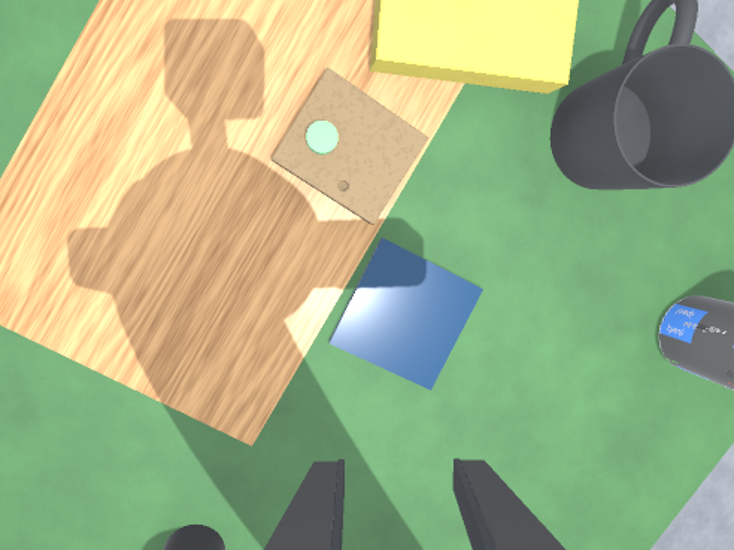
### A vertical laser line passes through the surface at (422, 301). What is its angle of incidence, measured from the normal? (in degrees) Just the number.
0

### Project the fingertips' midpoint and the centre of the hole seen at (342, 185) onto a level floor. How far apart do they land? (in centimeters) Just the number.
8

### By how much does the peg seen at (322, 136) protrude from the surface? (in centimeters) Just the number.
1

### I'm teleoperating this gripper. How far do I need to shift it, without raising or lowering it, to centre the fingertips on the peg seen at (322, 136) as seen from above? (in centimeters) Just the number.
11

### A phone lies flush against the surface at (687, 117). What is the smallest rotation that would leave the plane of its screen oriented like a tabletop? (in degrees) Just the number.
89

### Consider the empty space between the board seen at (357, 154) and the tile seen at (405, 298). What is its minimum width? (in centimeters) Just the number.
1

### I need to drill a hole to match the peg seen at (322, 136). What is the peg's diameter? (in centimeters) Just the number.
2

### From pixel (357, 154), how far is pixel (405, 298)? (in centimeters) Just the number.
9

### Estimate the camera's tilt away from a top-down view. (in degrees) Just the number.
11

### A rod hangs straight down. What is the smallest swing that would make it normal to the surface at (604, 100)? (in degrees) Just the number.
90

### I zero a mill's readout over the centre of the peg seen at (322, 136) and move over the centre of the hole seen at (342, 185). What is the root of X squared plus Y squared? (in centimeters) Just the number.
3

